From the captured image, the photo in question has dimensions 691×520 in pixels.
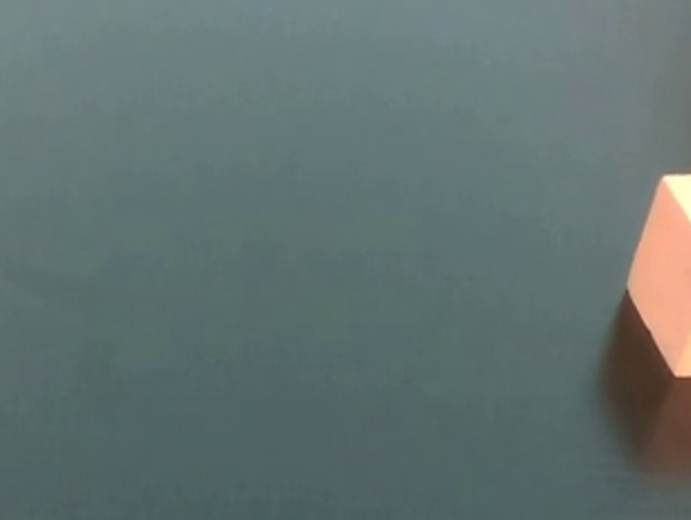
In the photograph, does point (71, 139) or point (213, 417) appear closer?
point (213, 417)

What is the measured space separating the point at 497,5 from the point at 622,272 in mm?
158

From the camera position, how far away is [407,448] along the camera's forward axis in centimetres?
30.9

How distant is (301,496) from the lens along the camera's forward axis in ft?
0.962

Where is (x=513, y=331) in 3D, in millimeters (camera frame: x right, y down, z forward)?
(43, 18, 349)

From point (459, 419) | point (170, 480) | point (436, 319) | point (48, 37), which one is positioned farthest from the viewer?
point (48, 37)

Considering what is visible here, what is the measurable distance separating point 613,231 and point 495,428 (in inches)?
3.79

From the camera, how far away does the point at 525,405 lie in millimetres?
326

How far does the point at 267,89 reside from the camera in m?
0.432

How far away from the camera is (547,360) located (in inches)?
13.44

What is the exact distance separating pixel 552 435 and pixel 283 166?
0.124 m

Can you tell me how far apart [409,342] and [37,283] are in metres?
0.094

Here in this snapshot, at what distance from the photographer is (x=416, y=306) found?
1.157 ft

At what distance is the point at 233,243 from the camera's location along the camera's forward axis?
14.34 inches

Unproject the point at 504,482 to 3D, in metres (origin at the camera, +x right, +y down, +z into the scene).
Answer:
(0.036, 0.050, 0.304)

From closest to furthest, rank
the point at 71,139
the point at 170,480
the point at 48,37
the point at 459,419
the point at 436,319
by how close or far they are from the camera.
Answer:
the point at 170,480 → the point at 459,419 → the point at 436,319 → the point at 71,139 → the point at 48,37

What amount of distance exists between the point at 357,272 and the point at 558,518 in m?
0.094

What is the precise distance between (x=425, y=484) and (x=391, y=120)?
0.511 feet

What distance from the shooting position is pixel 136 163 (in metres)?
0.389

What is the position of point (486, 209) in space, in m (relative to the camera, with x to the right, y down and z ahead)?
(0.041, -0.015, 0.393)

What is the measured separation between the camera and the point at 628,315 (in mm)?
360

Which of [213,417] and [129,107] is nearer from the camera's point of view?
[213,417]

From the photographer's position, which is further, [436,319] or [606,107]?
[606,107]
